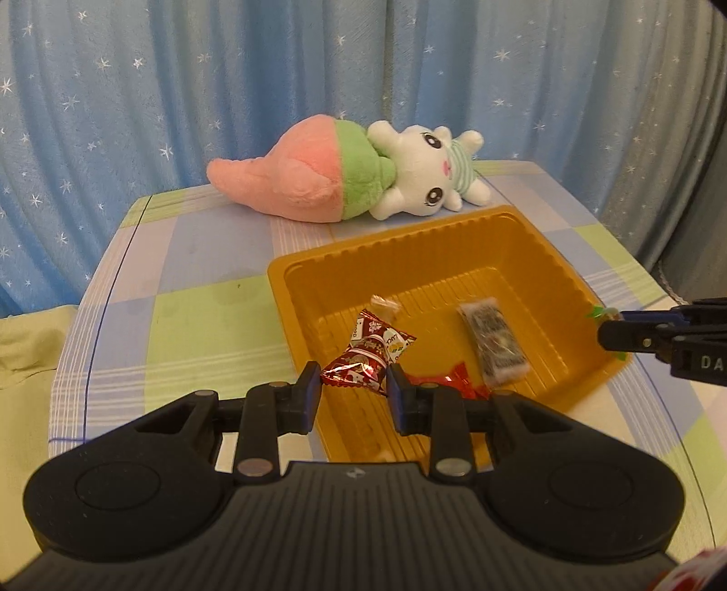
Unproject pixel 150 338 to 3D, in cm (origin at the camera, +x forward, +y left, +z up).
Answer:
(31.2, 21.9, -5.3)

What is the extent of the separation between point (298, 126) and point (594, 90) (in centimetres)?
77.3

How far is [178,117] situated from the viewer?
48.5 centimetres

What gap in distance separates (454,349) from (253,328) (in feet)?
0.645

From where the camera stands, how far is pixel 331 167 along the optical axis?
1.183ft

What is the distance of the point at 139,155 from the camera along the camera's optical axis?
50.4cm

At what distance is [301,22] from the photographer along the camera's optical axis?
469 millimetres

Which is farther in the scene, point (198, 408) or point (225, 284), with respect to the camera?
point (225, 284)

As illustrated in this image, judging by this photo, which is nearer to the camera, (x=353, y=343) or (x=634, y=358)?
(x=353, y=343)

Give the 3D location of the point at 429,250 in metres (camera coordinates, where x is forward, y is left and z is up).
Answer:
(0.330, -0.072, 0.038)

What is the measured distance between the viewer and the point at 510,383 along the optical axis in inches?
10.90

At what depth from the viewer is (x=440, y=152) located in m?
0.406

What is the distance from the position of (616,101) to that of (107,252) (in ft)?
3.660

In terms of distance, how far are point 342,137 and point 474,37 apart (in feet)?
1.304

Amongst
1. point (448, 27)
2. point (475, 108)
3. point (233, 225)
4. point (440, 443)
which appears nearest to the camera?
point (440, 443)

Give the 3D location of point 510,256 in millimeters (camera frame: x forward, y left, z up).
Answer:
(354, -173, 36)

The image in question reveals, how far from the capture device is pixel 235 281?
371mm

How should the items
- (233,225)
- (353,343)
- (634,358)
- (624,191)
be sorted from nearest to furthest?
(353,343)
(634,358)
(233,225)
(624,191)

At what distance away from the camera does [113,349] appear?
29.7 cm

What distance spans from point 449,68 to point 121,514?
747 mm

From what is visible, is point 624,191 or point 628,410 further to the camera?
point 624,191

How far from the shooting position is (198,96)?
1.539 ft

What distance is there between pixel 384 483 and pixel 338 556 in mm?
19
